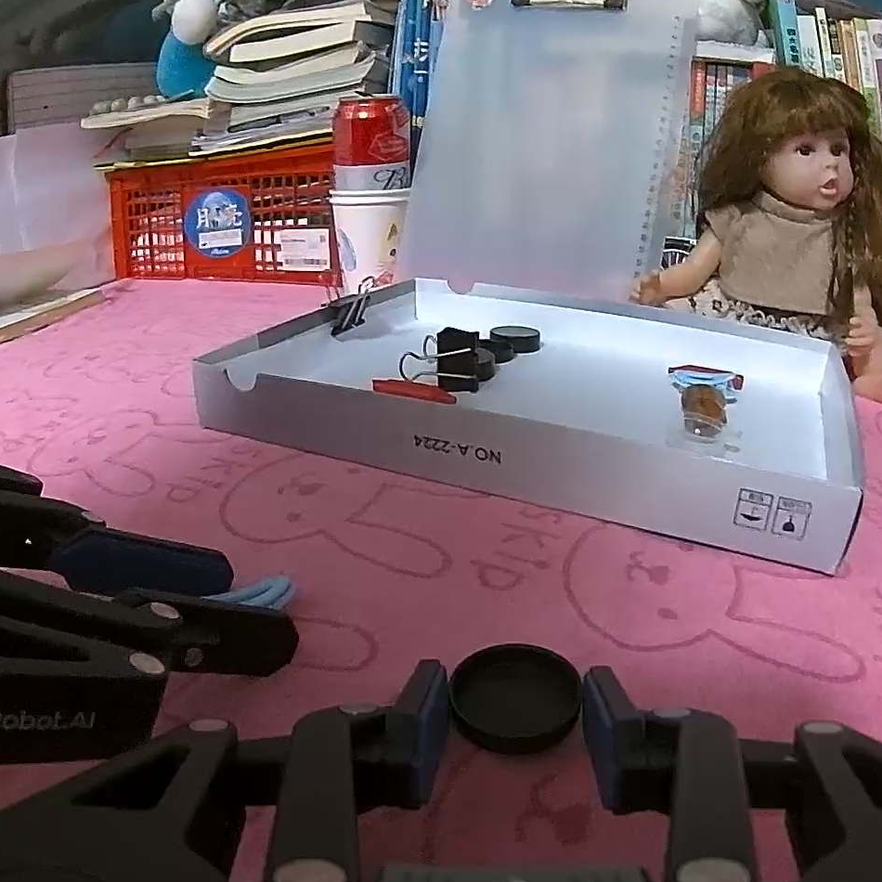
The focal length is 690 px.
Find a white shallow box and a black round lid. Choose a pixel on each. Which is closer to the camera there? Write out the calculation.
White shallow box: at (550, 430), depth ≈ 24.7 cm
Black round lid: at (513, 698), depth ≈ 15.7 cm
Depths: 15.7 < 24.7
Closer to the camera: black round lid
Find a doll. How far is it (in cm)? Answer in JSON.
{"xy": [808, 245], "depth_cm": 42.9}
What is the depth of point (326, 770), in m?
0.076
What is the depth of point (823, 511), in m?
0.221
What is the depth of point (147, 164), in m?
0.609
